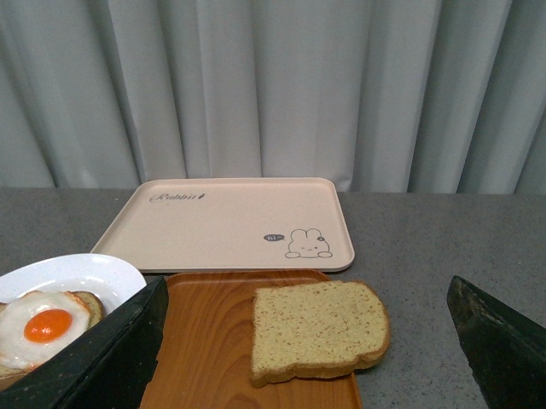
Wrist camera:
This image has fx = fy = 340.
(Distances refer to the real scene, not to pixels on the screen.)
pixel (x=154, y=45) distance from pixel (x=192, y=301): 399 mm
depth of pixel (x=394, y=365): 346 mm
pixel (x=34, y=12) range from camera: 516 mm
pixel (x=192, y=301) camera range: 420 mm
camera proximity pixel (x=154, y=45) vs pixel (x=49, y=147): Pixel (x=154, y=45)
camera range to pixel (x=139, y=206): 615 mm
